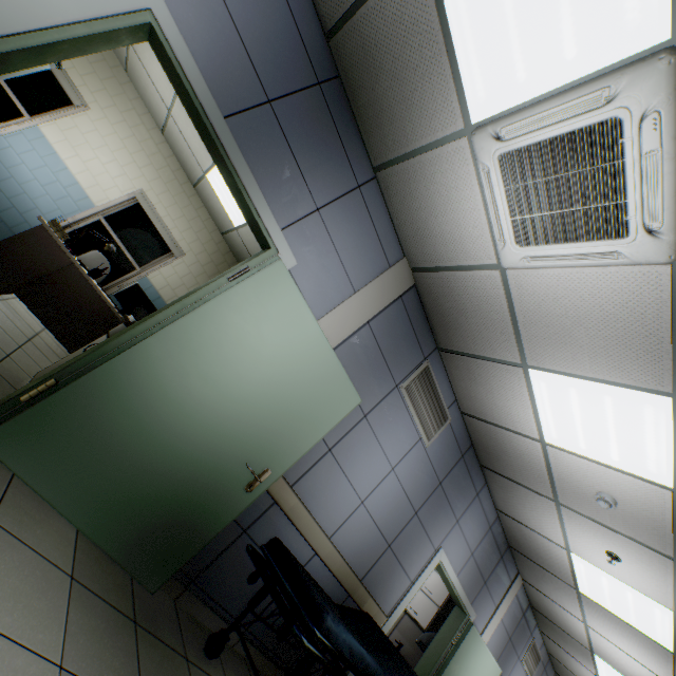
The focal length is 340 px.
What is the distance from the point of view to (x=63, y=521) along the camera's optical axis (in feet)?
6.62

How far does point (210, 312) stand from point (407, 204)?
1905mm

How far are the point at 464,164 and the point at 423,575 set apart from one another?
464cm

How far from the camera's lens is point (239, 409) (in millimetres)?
2480

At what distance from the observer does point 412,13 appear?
82.0 inches

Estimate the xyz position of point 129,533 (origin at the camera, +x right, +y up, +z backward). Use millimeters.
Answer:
(-1336, -1254, -2164)

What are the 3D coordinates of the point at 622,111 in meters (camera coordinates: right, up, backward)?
(1.36, 1.08, -1.61)

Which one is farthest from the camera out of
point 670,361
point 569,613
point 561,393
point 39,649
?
point 569,613

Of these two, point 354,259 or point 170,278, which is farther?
point 170,278

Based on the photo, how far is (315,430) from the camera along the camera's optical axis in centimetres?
282

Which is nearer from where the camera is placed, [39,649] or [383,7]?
[39,649]

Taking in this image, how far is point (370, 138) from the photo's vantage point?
2.87 meters

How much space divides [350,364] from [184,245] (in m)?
5.25

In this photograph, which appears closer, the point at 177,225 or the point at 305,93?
the point at 305,93

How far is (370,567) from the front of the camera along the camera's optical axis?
3.76 meters

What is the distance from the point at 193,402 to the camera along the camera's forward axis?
7.59 ft

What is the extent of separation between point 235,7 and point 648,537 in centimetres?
550

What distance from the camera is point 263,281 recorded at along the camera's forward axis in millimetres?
2514

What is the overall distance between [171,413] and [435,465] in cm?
319

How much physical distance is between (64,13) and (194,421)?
2408 millimetres

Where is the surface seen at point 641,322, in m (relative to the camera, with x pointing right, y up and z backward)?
(1.92, 0.10, -2.14)

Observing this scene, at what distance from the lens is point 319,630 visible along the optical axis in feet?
6.81

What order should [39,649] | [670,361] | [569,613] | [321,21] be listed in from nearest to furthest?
[39,649] → [670,361] → [321,21] → [569,613]
